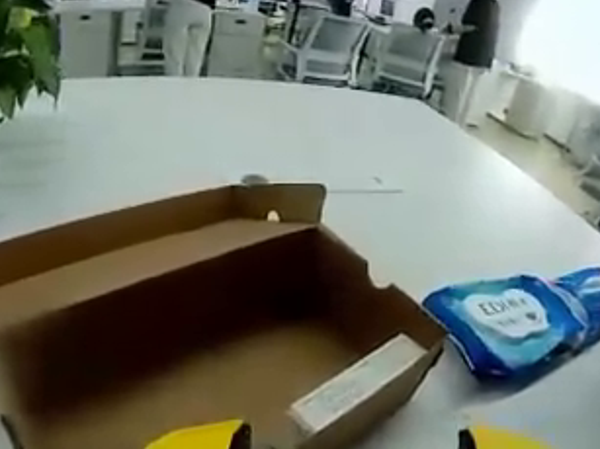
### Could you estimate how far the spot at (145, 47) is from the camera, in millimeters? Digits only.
2687

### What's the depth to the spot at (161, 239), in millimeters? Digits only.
420

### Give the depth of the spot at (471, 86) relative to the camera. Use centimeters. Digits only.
325.5

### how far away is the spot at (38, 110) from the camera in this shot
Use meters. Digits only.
0.716

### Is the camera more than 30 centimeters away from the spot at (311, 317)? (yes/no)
yes

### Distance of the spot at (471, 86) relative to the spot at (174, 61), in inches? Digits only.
96.8

